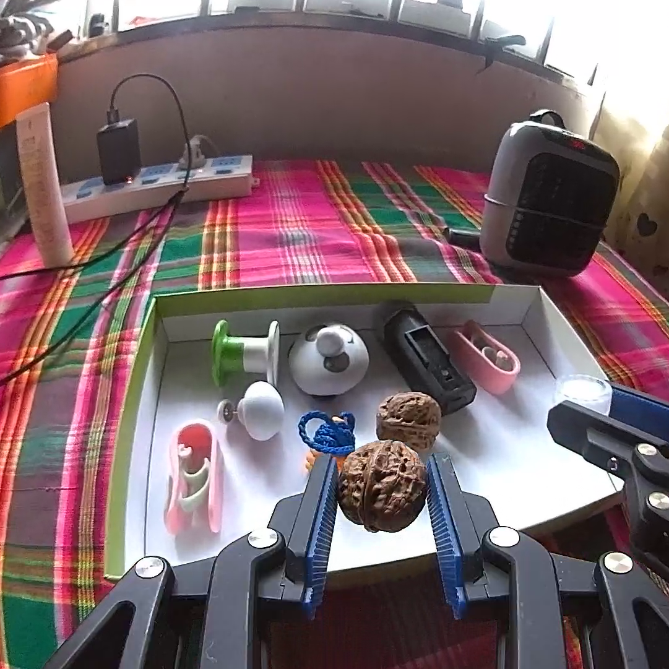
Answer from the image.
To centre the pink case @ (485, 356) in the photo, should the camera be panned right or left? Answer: right
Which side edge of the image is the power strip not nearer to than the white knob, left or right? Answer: right
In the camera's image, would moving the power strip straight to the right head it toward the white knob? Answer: yes
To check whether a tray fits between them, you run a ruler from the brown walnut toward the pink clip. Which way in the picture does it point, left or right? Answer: left
